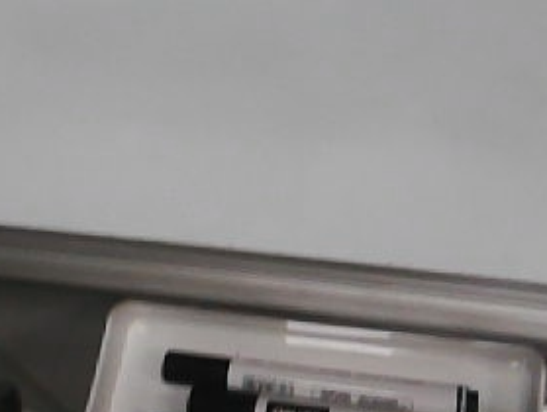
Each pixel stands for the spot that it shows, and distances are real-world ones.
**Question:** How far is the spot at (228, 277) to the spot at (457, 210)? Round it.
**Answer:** About 7 centimetres

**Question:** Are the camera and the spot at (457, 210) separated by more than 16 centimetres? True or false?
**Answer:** True

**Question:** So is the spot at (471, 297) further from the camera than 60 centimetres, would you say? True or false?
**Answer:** False

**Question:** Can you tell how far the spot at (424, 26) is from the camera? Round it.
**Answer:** About 26 centimetres

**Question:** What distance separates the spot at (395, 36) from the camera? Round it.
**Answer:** About 26 centimetres

